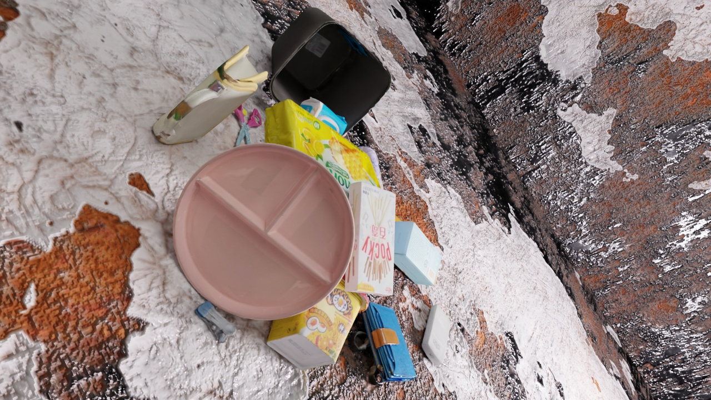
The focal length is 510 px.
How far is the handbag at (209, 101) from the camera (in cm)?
71.8
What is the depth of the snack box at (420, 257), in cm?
107.9
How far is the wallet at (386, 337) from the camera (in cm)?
88.9
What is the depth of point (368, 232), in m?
0.731
